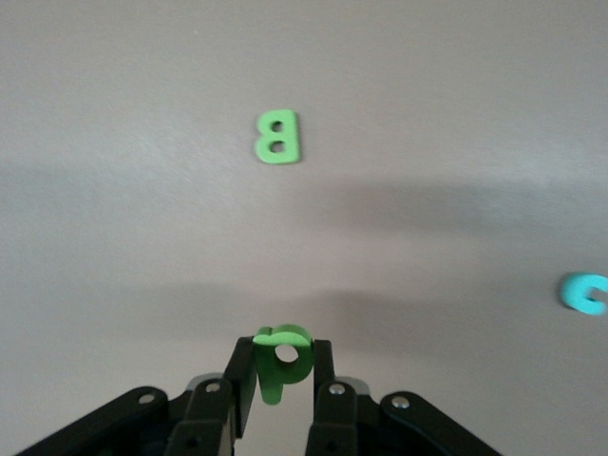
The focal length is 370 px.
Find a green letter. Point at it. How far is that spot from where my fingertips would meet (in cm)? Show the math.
Where the fingertips would meet: at (283, 371), depth ≈ 16.4 cm
Green letter: at (277, 146), depth ≈ 21.8 cm
Ahead = object depth - fingertip depth = 21.8 - 16.4 = 5.4 cm
Right of the fingertips ≈ -0.7 cm
Down from the fingertips ≈ -11.3 cm
Distance = sqrt(ahead^2 + right^2 + down^2) = sqrt(5.4^2 + (-0.7)^2 + (-11.3)^2) = 12.5 cm
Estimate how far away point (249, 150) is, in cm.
22.0
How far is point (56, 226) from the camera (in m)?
0.229
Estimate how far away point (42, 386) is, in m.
0.242
